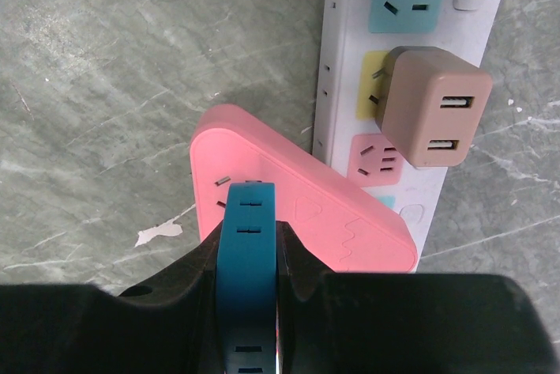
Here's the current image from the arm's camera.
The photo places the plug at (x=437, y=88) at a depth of twelve centimetres.
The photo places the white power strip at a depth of sixteen centimetres.
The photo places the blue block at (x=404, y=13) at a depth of fifteen centimetres.
